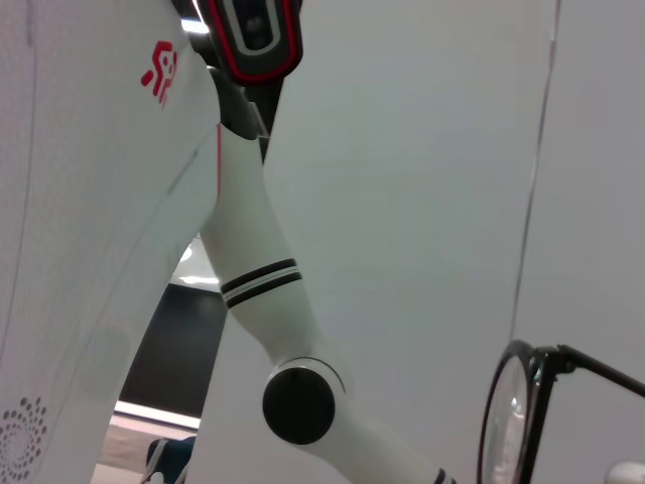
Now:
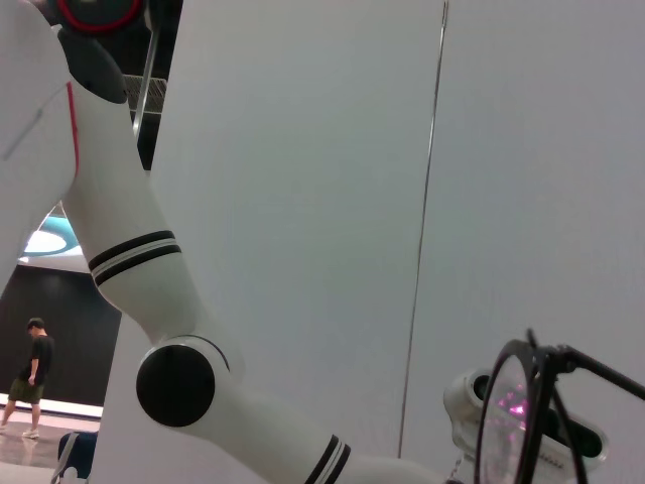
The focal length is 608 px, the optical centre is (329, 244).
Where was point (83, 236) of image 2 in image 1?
[217, 263]
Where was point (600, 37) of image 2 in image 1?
out of view
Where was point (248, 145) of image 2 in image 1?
[351, 174]
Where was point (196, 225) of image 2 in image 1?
[299, 249]
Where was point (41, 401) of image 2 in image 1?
[128, 405]
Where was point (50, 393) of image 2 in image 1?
[142, 399]
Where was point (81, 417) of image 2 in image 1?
[165, 424]
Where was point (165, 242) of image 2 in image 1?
[290, 270]
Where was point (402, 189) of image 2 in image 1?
[504, 221]
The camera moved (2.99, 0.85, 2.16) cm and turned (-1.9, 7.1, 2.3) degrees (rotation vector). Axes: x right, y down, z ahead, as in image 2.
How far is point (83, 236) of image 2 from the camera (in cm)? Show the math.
Match in image 1: (217, 263)
Lens distortion: small
Corrected for the turn = (217, 263) rotated by (1.9, -7.1, -2.3) degrees = (137, 249)
Shift in x = 137 - 83 = 54 px
Pixels from centre = 137 - 329 = -192 px
Depth = (focal length · move right - pixels from centre · move ahead) / shift = (608 · 2.99 - (-192) · 2.16) / 54 = (1817.92 - (-414.72)) / 54 = 2232.64 / 54 = 41.3 cm
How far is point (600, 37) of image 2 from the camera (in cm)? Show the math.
Match in image 1: out of view, so can't triangulate
Depth by eye ≈ 81.9 cm
